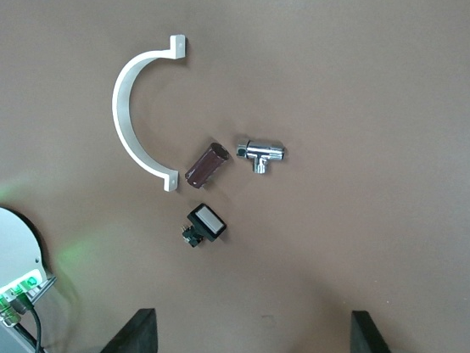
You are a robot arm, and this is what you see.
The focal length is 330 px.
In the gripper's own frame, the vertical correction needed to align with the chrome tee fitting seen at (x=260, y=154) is 4.0 in up.
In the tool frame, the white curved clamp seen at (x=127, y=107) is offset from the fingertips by 7.6 in to the left, 6.7 in up and 11.9 in forward.
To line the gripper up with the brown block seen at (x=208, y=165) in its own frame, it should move 3.0 in to the left and 3.5 in up.
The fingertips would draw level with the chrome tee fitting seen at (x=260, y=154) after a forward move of 9.9 in.
